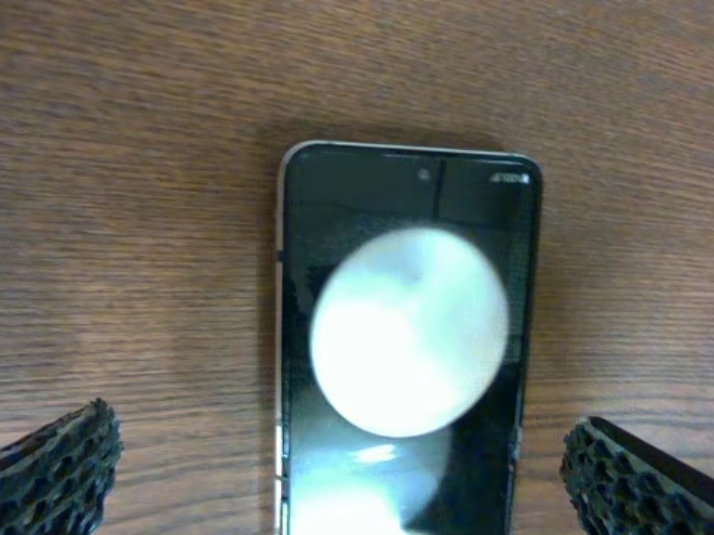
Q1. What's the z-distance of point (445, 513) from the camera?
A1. 139 mm.

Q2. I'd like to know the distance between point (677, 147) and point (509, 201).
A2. 73 mm.

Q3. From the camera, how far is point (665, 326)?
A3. 167 mm.

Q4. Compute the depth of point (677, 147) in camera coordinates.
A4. 158 mm.

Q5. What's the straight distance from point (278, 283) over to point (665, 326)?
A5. 135 mm.

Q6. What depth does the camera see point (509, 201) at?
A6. 130 mm.

